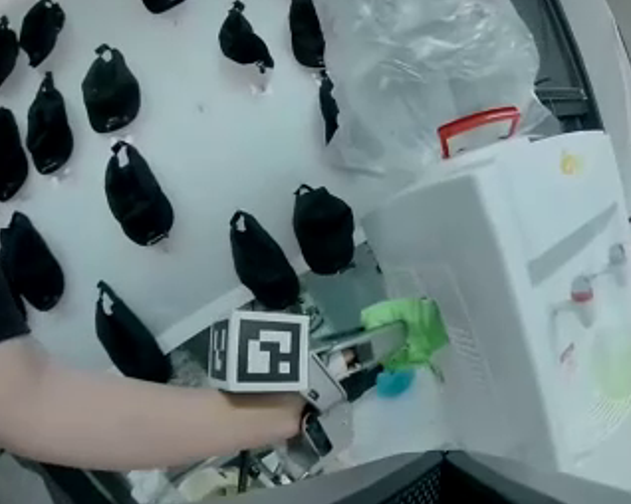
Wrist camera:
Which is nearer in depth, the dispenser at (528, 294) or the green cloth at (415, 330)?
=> The dispenser.
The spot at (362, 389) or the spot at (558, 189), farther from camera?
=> The spot at (362, 389).
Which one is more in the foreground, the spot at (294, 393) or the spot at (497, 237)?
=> The spot at (497, 237).
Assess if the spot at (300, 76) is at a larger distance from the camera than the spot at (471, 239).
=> Yes.
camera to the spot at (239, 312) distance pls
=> 25.5 centimeters.
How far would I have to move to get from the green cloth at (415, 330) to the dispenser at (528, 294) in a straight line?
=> 14.2 centimeters.
